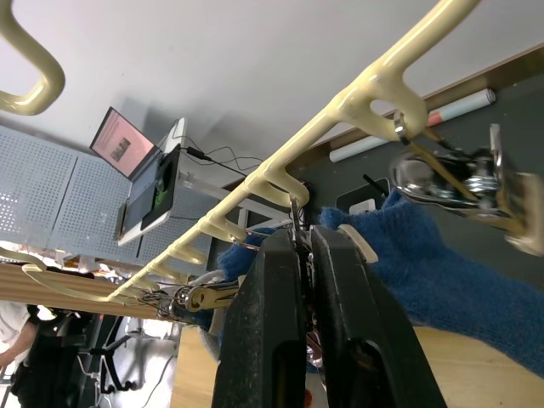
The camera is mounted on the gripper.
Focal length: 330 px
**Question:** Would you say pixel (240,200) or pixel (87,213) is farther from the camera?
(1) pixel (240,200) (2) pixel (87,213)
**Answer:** 2

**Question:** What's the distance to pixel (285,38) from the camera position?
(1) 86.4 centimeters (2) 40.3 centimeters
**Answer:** 1

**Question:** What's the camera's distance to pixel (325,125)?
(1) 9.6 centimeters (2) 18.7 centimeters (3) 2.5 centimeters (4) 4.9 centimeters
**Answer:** 1

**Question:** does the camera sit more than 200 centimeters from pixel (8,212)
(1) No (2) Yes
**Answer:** 1

